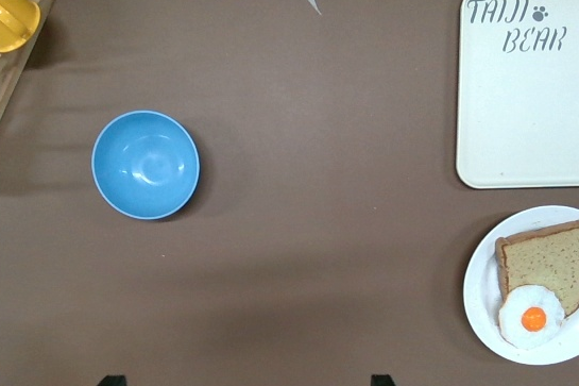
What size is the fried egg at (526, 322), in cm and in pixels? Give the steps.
Actual span ~ 8.9 cm
Edges: (515, 345), (546, 288)
Apparent span = sqrt((546 - 515)**2 + (345 - 288)**2) = 65 px
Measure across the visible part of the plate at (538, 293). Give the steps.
Actual span ~ 22.0 cm
Edges: (538, 207), (538, 364)
Apparent span = 364 - 207 = 157 px
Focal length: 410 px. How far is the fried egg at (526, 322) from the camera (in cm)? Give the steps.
Depth = focal length * actual span / apparent span = 410 * 8.9 / 65 = 56.1 cm
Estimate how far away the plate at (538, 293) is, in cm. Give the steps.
Depth = focal length * actual span / apparent span = 410 * 22.0 / 157 = 57.5 cm
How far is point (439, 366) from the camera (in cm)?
59.6
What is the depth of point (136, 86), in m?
0.549
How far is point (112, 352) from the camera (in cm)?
59.4
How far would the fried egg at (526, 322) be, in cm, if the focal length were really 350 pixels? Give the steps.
Depth = focal length * actual span / apparent span = 350 * 8.9 / 65 = 47.9 cm
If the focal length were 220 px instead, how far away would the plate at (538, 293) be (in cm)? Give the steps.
Depth = focal length * actual span / apparent span = 220 * 22.0 / 157 = 30.8 cm
